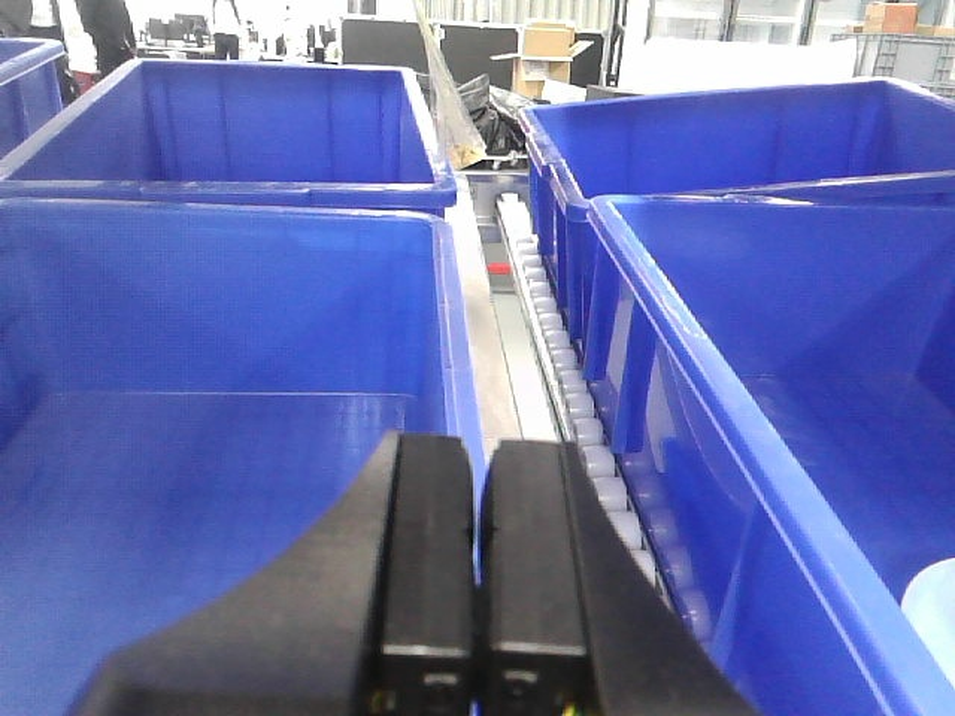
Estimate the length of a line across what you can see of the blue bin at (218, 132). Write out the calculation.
Physical size ≈ 33.8 cm
Endpoints: (47, 125), (436, 142)
Apparent size = √((436 − 47)² + (142 − 125)²) = 389 px
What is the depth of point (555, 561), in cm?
8.8
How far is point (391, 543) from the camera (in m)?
0.092
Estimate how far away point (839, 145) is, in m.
0.946
